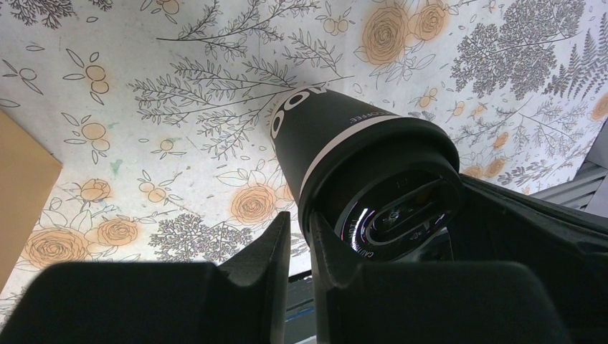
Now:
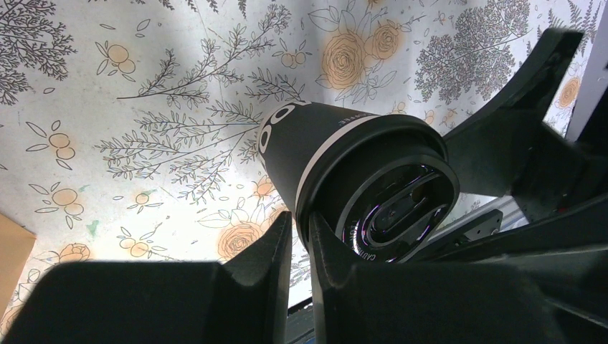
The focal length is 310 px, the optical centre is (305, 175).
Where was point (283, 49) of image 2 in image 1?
[327, 13]
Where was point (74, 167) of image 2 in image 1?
[106, 102]
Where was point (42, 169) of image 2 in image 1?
[76, 100]
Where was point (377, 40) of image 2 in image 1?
[422, 19]
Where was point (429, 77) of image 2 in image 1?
[466, 67]
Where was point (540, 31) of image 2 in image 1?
[589, 35]
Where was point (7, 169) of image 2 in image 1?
[43, 94]
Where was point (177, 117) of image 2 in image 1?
[212, 68]
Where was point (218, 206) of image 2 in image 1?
[238, 164]
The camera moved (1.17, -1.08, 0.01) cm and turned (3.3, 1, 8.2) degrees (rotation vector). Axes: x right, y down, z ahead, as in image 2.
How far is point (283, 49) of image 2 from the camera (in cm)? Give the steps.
In image 1: (327, 13)
Lens distortion: small
Corrected for the turn = (327, 13) rotated by (-3.3, -1, -8.2) degrees = (300, 34)
Shift in x = 300 - 283 = 17 px
Pixels from centre = 300 - 305 = -5 px
Depth = (focal length * move right - pixels from centre * move ahead) / shift = (310 * 1.17 - (-5) * 0.01) / 17 = (362.7 - (-0.05)) / 17 = 362.75 / 17 = 21.3 cm
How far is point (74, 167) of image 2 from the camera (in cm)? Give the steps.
In image 1: (106, 102)
Lens distortion: small
Corrected for the turn = (106, 102) rotated by (-3.3, -1, -8.2) degrees = (93, 149)
Shift in x = 93 - 74 = 19 px
Pixels from centre = 93 - 305 = -212 px
Depth = (focal length * move right - pixels from centre * move ahead) / shift = (310 * 1.17 - (-212) * 0.01) / 19 = (362.7 - (-2.12)) / 19 = 364.82 / 19 = 19.2 cm
